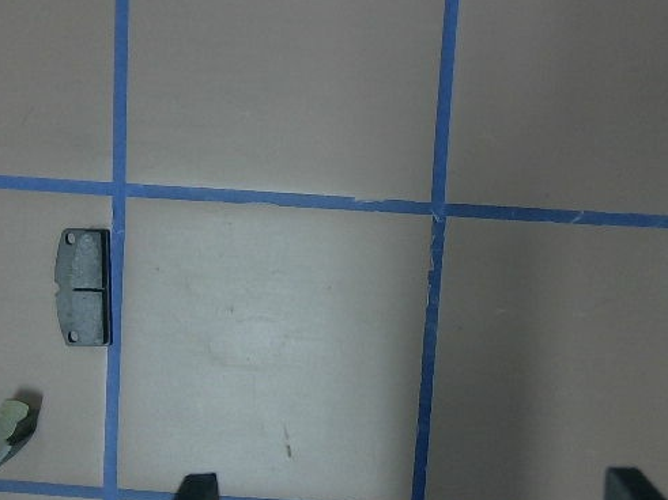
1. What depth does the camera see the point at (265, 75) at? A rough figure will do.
About 47 cm.
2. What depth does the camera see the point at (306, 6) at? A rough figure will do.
About 46 cm.
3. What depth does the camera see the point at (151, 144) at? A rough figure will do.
About 48 cm.
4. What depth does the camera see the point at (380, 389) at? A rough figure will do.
About 48 cm.
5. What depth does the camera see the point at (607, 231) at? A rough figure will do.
About 46 cm.
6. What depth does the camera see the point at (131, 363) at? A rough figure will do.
About 49 cm.
